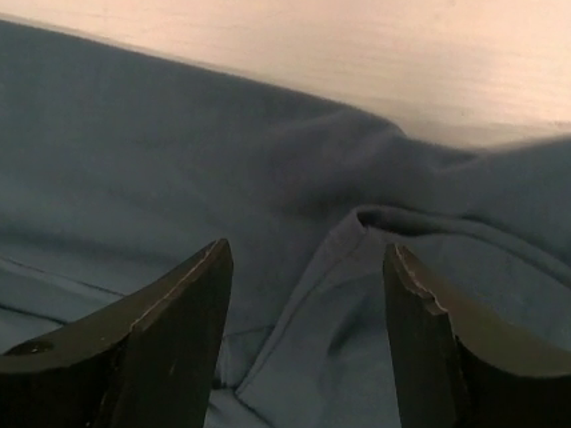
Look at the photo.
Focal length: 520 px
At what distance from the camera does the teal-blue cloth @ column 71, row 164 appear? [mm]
approximately 241 millimeters

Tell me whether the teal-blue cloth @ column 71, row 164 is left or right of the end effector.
left

